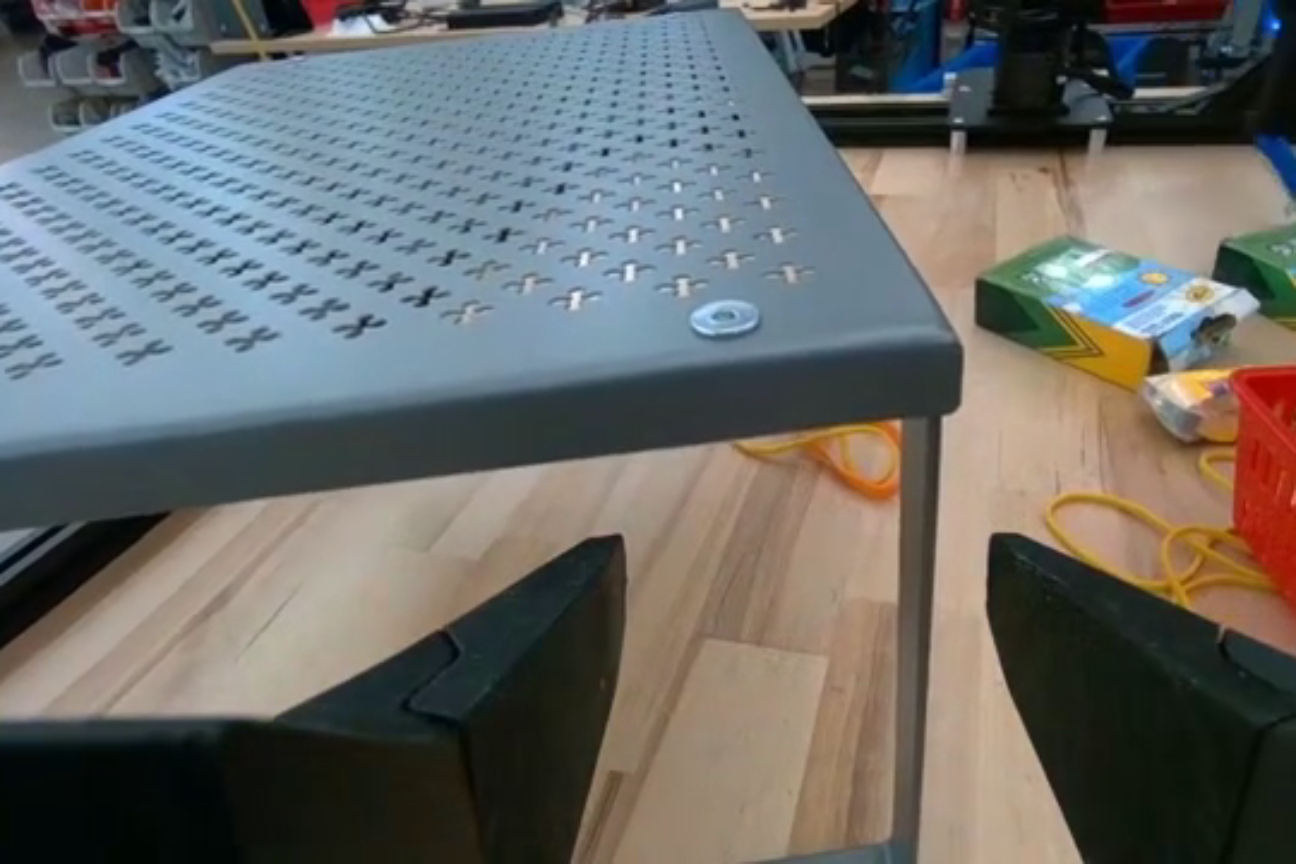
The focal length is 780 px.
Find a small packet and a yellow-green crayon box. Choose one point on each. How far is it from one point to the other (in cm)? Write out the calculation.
Small packet: at (1191, 397), depth ≈ 30.2 cm
Yellow-green crayon box: at (1131, 320), depth ≈ 34.4 cm
Gap in the image plane ≈ 3.6 cm
Depth gap = 34.4 − 30.2 = 4.2 cm
Total distance = √(gap in the image plane² + depth gap²) = √(3.6² + 4.2²) = 5.5 cm
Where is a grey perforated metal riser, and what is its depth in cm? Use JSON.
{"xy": [346, 277], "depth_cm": 13.2}
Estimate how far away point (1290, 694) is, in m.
0.062
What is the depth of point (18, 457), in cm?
9.7
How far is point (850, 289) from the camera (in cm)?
10.8
